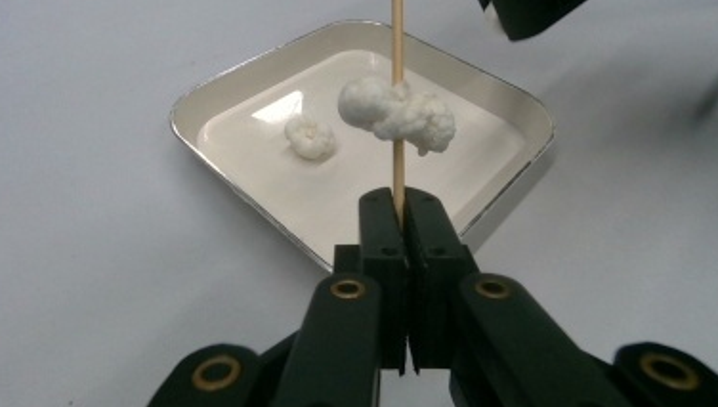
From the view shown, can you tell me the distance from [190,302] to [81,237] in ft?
0.20

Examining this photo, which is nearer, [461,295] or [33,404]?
[461,295]

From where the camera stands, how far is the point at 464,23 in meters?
0.31

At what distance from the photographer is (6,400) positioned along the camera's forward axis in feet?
0.43

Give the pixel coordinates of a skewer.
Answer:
(398, 85)

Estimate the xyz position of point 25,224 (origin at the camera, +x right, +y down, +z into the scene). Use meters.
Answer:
(-0.142, 0.009, 0.173)

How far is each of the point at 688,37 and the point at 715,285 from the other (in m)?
0.23

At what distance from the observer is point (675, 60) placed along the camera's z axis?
0.29 m

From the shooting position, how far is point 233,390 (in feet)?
0.17

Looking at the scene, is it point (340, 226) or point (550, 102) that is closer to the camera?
point (340, 226)

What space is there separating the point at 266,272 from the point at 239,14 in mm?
218

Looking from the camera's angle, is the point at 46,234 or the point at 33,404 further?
the point at 46,234

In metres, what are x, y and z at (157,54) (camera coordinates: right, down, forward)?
(-0.129, -0.095, 0.260)

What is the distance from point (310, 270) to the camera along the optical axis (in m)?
0.17

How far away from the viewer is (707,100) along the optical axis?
0.26 m

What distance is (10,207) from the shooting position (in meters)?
0.18

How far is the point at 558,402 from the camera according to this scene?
1.88 inches

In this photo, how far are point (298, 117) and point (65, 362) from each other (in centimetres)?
13.6
